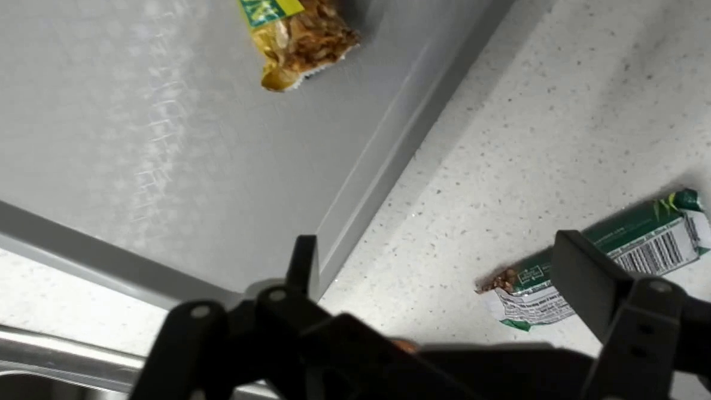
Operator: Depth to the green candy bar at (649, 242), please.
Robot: 0.24 metres
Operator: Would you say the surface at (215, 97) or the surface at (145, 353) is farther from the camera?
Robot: the surface at (145, 353)
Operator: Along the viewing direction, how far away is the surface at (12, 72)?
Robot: 0.22 metres
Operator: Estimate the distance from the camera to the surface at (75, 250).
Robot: 0.26 metres
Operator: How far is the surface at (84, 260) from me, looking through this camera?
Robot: 0.26 metres
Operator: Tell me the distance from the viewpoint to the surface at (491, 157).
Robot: 0.25 metres
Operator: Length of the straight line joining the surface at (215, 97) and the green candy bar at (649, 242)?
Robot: 0.25 metres
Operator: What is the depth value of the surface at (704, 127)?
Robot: 0.24 metres
